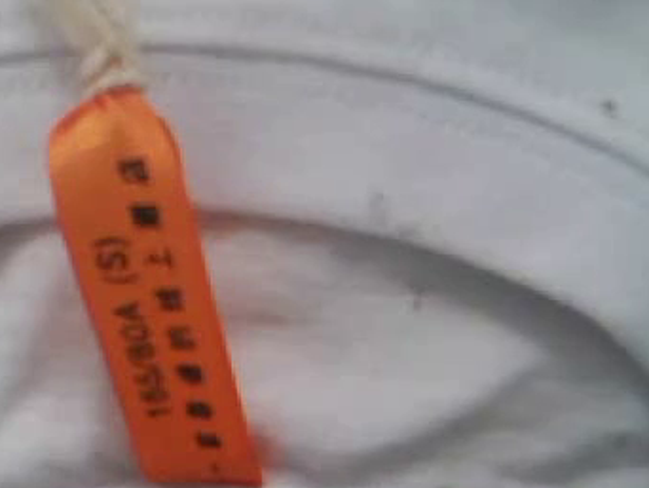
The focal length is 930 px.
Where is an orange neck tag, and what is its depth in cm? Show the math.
Pixel: (152, 285)
Opposite edges: (89, 312), (207, 282)
Size in pixels = sqrt((207 - 89)**2 + (312 - 282)**2) = 122 px
Real size ~ 1.2 cm
Distance from the camera = focal length * real size / size in pixels = 930 * 1.2 / 122 = 9.1 cm
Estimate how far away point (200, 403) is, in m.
0.10
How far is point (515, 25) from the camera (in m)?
0.10
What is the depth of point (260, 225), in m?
0.11
